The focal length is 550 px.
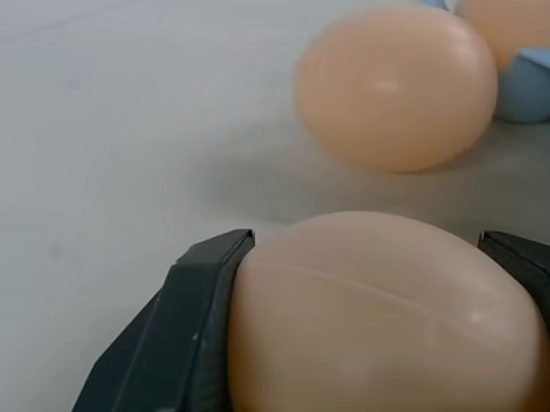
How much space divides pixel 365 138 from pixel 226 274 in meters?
0.052

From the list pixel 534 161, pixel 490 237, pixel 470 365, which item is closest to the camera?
pixel 470 365

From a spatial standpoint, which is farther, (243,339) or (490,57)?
(490,57)

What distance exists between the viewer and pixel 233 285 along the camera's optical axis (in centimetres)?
8.0

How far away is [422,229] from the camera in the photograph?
0.078 m

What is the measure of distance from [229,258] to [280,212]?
49 mm

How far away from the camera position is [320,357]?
0.067 metres

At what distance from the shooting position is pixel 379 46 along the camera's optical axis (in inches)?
4.38

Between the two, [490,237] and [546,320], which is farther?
[490,237]

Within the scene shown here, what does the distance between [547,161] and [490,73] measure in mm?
36

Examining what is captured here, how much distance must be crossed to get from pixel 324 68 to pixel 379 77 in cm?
1.4

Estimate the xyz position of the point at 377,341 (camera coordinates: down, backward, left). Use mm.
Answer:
(17, -65, -12)

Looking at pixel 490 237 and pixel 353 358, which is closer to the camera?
pixel 353 358

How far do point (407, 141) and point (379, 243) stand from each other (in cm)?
4.7

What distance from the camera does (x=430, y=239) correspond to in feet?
0.249

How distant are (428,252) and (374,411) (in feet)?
0.074

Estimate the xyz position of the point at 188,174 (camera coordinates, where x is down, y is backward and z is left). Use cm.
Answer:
(-0.8, -14.1, 2.2)

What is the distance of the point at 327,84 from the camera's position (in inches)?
4.61

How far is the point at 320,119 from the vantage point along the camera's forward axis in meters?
0.121

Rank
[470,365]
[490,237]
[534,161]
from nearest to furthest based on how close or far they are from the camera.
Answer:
1. [470,365]
2. [490,237]
3. [534,161]

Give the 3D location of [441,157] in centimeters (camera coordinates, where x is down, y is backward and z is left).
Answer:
(-1.1, -12.2, -3.8)

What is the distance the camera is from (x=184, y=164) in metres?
0.144

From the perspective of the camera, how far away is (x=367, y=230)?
7.7 centimetres
